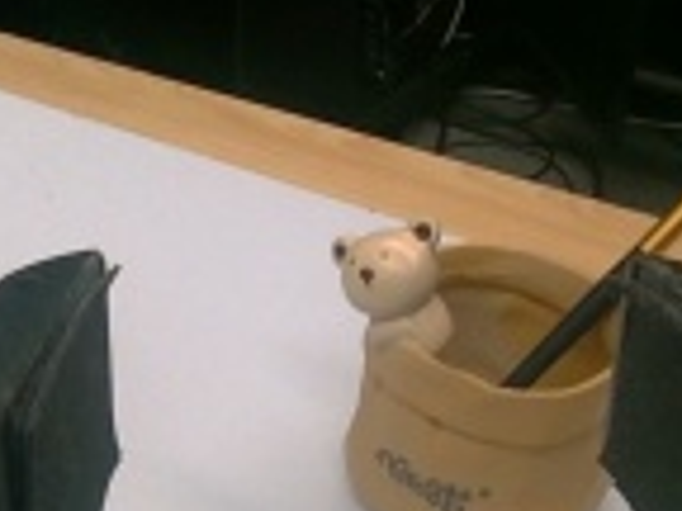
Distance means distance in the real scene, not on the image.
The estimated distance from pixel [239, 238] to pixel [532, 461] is 0.229 m.
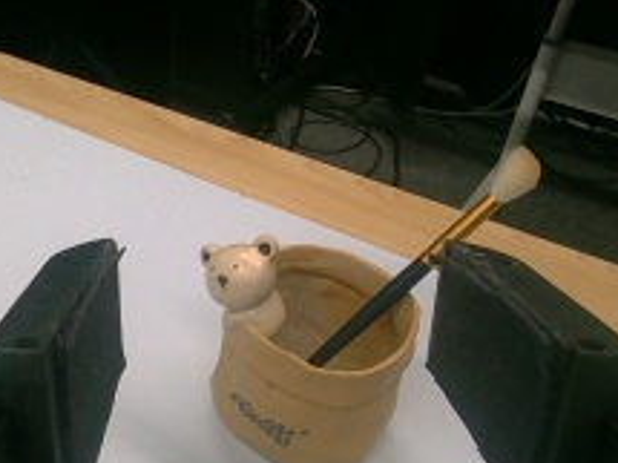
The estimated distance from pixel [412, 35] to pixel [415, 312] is 1.637 m.
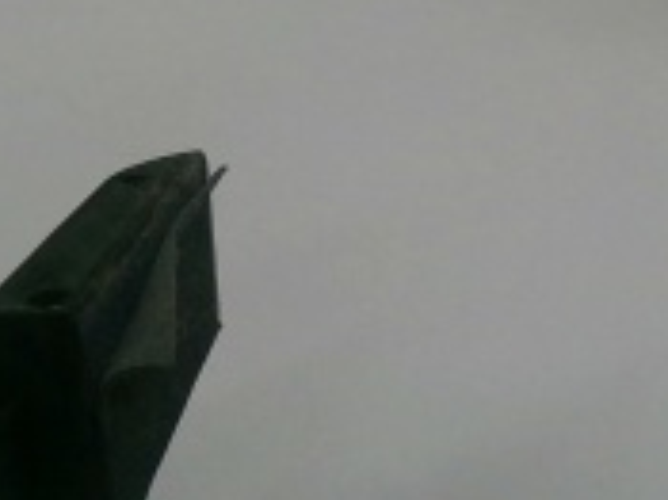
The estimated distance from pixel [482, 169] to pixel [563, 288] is 0.052 m.
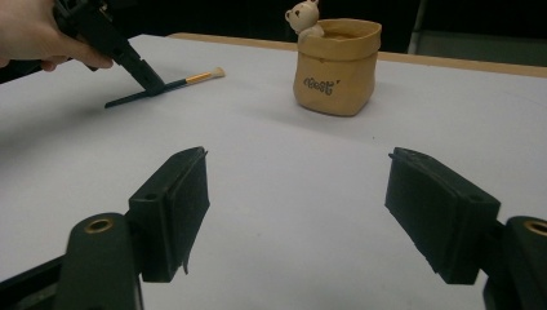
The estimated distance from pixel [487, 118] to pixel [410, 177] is 0.237 m.
